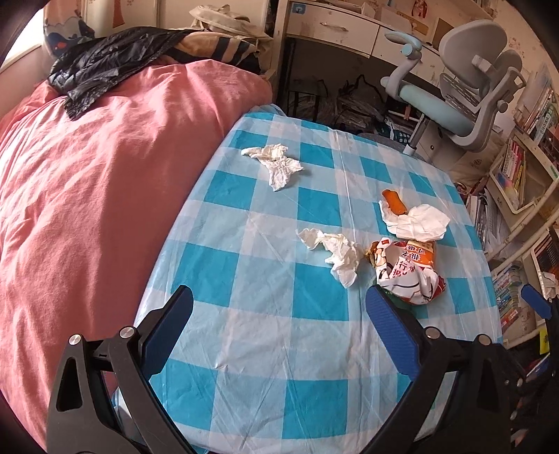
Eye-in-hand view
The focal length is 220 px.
Using depth, how far is the point at (324, 307) from the point at (339, 275)? Reply in plain English.
Answer:
My estimate is 33 millimetres.
Quick check: how far is the point at (358, 358) from the point at (356, 163)? Reply in plain English.
Answer:
roughly 295 millimetres
How much distance separates the camera from the point at (356, 163)? Reply in plain English.
Answer:
I'd estimate 338 millimetres.
Which one is farther, camera-wise: the point at (324, 307) or the point at (230, 212)? Reply in plain English.
Answer:
The point at (230, 212) is further away.
Depth estimate for the point at (358, 358), please. Reply in plain English.
Answer:
Estimated at 159 millimetres.
Camera distance of the point at (339, 275)? Reply in plain English.
Answer:
Approximately 196 millimetres.
Please tell me the depth of the point at (110, 191) as seen from the camera. Reply in plain English.
Answer:
Looks like 174 millimetres.
Roughly how far is the point at (230, 212) from the point at (334, 287) in the actual scene? Reply in plain English.
Answer:
About 137 millimetres.
